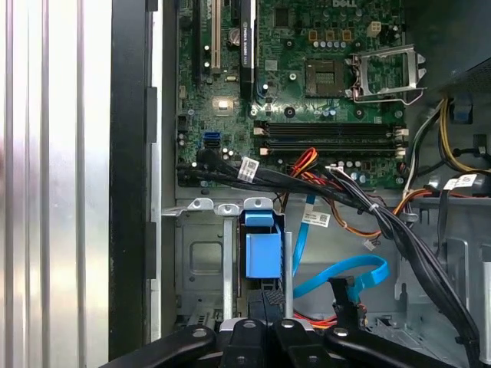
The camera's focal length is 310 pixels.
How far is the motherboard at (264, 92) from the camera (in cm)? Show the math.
Real size ≈ 22.9 cm
Endpoints: (177, 92), (396, 94)
Size in the image = √((396 − 177)² + (94 − 92)²) = 219 px
Distance = focal length × real size / size in the image = 310 × 22.9 / 219 = 32.4 cm
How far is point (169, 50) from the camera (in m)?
0.29
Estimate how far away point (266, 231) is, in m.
0.19
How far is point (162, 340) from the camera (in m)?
0.10
